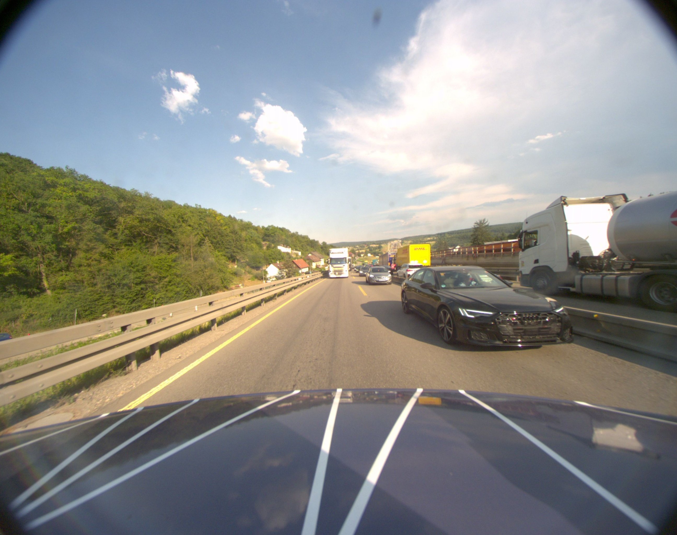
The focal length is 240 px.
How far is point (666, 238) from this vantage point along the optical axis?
627cm

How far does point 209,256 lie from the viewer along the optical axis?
66.9 meters

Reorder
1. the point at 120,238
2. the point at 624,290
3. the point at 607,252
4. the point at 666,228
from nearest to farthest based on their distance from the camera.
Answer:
the point at 666,228
the point at 624,290
the point at 607,252
the point at 120,238

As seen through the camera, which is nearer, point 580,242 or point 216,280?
point 580,242

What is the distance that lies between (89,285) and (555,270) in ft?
199

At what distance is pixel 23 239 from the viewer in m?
34.5

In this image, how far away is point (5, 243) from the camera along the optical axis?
4109 cm

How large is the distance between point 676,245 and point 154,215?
7160 cm

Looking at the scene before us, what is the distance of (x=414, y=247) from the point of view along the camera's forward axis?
29.8 meters

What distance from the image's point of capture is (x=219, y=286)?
229 feet

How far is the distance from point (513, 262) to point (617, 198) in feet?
59.9

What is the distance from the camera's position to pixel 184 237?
223ft

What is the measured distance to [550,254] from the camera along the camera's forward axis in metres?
9.57

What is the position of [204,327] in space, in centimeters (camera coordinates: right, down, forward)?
(-303, 128, 534)

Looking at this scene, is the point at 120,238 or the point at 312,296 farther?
the point at 120,238

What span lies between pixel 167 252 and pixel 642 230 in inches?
2954

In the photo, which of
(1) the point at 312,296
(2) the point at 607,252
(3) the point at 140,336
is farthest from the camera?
(1) the point at 312,296

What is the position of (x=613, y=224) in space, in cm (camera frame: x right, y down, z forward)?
(869, -144, 756)

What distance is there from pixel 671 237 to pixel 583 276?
10.0 ft

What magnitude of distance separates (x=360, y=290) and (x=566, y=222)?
10.5 meters

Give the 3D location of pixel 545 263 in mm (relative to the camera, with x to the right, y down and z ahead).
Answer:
(8465, -285, 9797)

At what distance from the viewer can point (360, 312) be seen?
8.59 meters

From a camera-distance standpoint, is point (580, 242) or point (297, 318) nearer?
point (297, 318)
